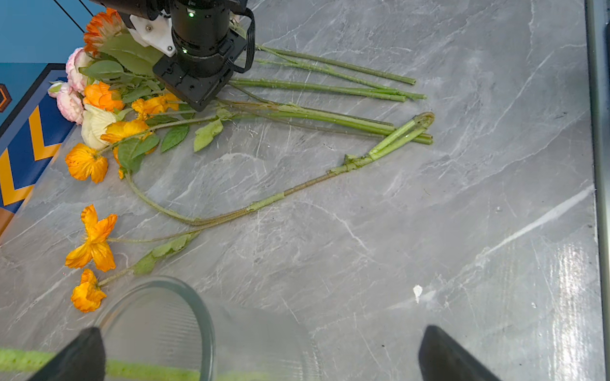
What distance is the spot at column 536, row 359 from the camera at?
around 280 mm

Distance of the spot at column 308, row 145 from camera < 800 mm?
yes

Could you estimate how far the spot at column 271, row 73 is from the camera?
around 469 mm

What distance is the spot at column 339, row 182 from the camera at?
around 373 mm

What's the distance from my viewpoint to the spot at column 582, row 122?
around 344 mm

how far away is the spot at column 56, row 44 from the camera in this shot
around 510 mm

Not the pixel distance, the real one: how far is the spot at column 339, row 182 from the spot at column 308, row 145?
around 62 mm

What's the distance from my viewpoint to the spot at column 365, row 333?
around 308 mm

